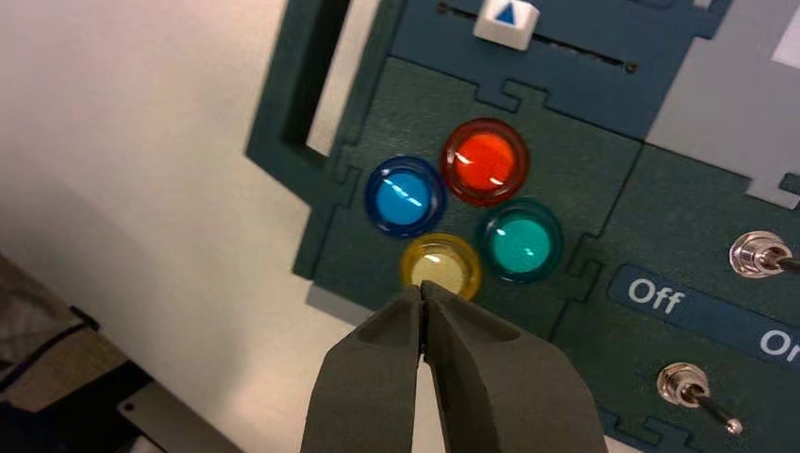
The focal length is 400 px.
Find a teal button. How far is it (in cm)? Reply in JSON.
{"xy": [520, 242], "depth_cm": 14.7}
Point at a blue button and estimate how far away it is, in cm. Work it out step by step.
Position in the image: (404, 195)
Opposite edges: (387, 159), (421, 233)
Span in the image = sqrt((421 - 387)^2 + (233 - 159)^2) = 81 px
True span: about 3.2 cm
Depth = focal length * true span / span in the image = 400 * 3.2 / 81 = 15.8 cm
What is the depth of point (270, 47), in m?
0.255
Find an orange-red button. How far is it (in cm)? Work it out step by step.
Position in the image: (483, 160)
Opposite edges: (448, 137), (521, 186)
Span in the image = sqrt((521 - 448)^2 + (186 - 137)^2) = 88 px
True span: about 3.3 cm
Depth = focal length * true span / span in the image = 400 * 3.3 / 88 = 15.0 cm
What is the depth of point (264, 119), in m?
0.171
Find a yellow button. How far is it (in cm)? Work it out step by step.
Position in the image: (440, 265)
Opposite edges: (403, 254), (481, 273)
Span in the image = sqrt((481 - 403)^2 + (273 - 254)^2) = 80 px
True span: about 3.2 cm
Depth = focal length * true span / span in the image = 400 * 3.2 / 80 = 16.0 cm
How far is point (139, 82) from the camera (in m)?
0.278
